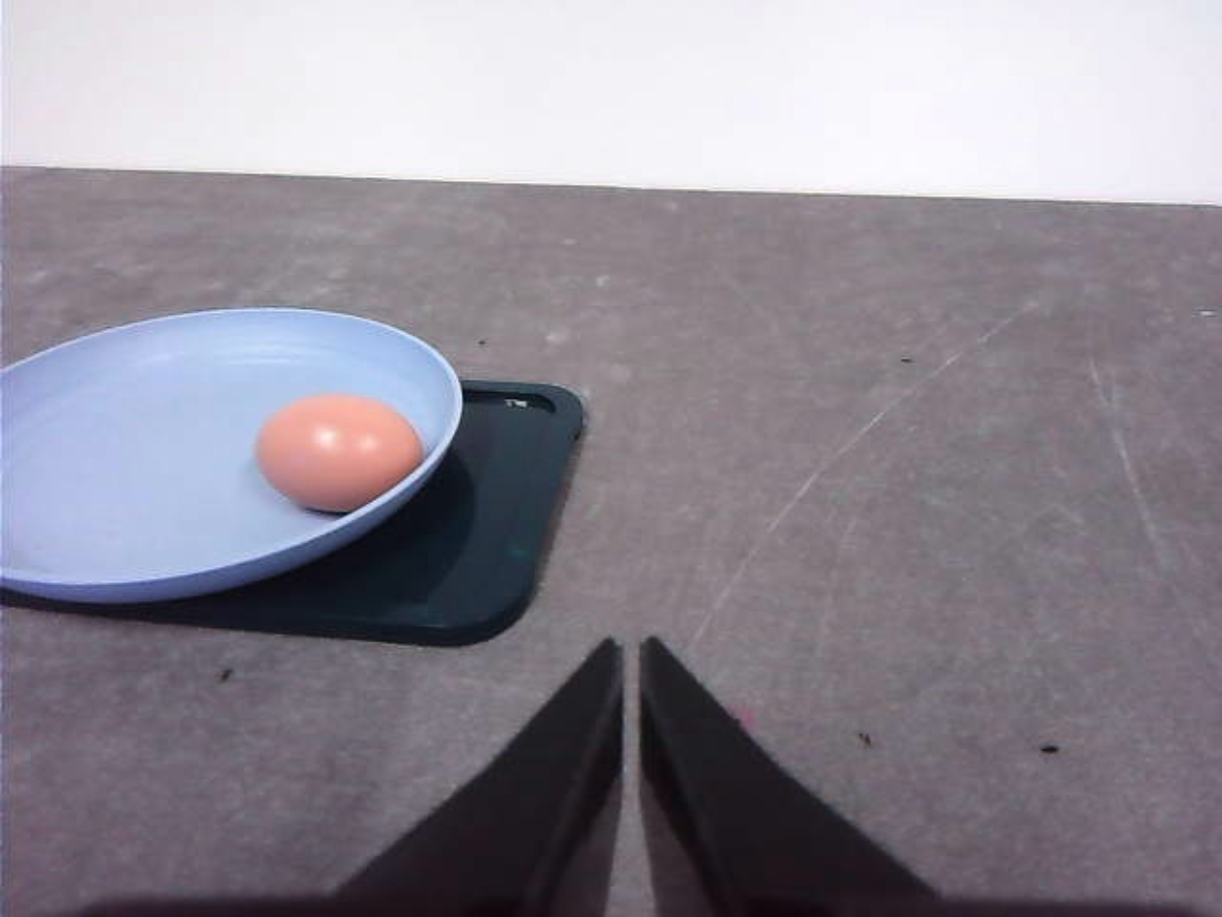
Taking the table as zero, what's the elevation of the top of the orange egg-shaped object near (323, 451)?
1.9 inches
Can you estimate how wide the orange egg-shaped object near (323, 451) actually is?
1.9 inches
